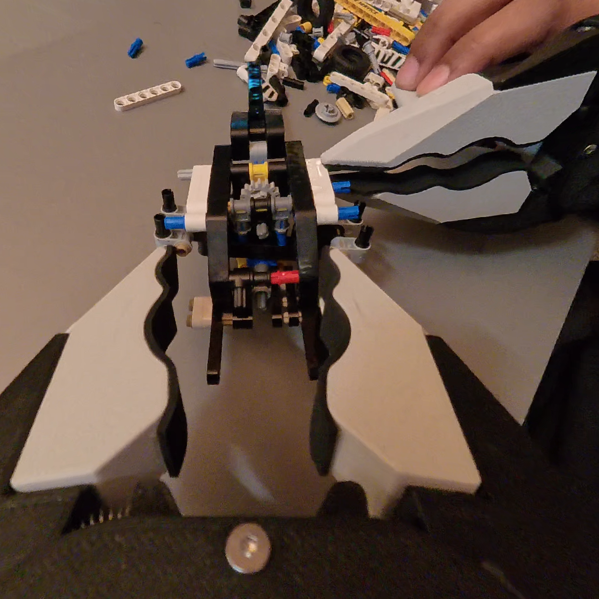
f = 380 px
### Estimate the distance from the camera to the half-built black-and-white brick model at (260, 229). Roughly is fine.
15 cm.

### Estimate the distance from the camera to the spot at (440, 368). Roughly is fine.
9 cm.

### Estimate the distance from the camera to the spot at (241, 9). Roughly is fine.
30 cm.

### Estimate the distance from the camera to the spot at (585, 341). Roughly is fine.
29 cm.

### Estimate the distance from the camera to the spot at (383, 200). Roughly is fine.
17 cm.

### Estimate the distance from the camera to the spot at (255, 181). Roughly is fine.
14 cm.

